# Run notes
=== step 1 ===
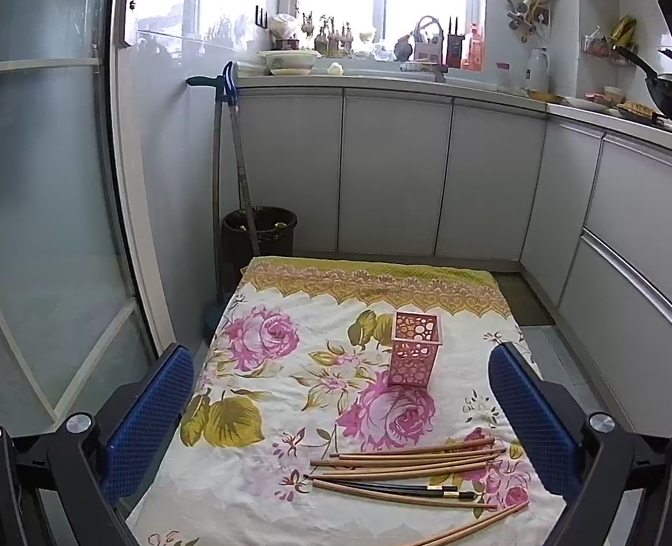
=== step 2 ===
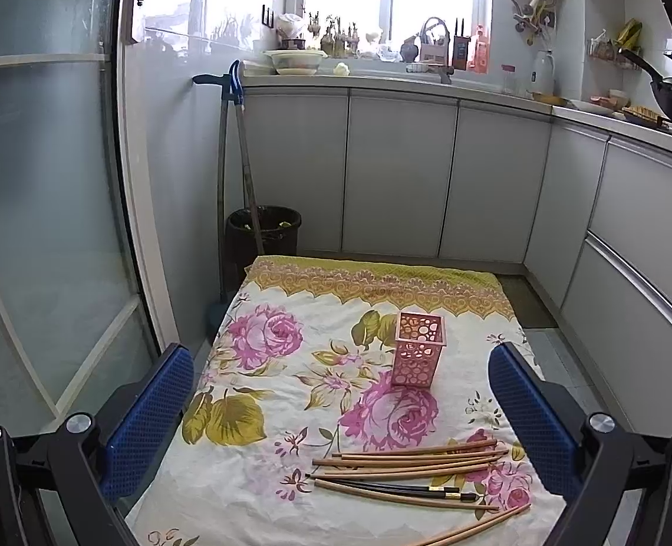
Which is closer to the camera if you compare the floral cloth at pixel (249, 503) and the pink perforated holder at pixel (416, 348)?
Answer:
floral cloth
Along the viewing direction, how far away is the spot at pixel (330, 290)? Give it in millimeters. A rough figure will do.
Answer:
806
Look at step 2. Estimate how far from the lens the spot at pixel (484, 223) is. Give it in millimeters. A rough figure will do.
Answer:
1407
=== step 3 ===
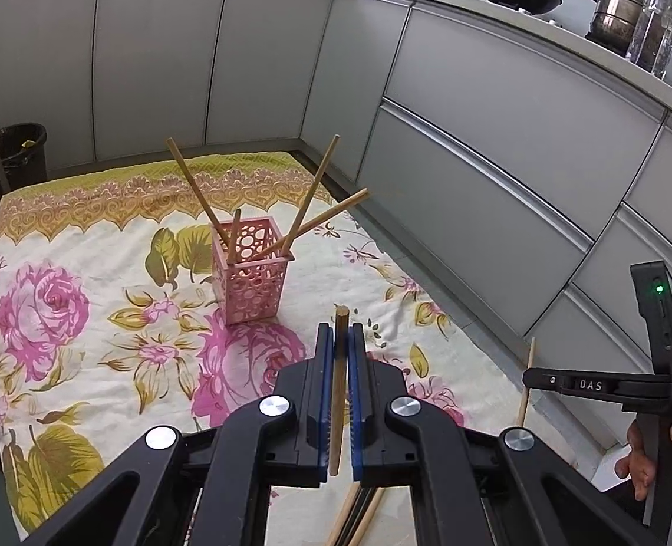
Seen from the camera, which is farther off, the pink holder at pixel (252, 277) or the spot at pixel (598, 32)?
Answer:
spot at pixel (598, 32)
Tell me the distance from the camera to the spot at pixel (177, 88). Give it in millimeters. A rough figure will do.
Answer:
987
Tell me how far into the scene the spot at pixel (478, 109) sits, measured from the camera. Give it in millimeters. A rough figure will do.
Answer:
776
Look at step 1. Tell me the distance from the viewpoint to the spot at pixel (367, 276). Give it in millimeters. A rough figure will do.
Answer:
862
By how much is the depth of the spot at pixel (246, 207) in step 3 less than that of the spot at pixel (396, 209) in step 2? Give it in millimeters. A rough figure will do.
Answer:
809
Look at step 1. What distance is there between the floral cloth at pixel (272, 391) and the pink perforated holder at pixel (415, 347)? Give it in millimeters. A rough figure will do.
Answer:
235
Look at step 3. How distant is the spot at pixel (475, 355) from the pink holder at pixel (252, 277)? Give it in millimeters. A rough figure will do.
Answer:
315
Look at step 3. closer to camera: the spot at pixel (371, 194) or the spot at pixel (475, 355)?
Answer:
spot at pixel (475, 355)
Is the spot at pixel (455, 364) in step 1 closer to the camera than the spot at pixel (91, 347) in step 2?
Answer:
no
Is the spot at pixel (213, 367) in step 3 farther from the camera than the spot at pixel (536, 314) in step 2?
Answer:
no
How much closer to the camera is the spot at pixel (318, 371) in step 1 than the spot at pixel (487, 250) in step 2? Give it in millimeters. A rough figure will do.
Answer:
864
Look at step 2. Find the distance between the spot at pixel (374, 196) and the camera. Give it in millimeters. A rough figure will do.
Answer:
1383
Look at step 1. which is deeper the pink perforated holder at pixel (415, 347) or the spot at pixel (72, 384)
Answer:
pink perforated holder at pixel (415, 347)
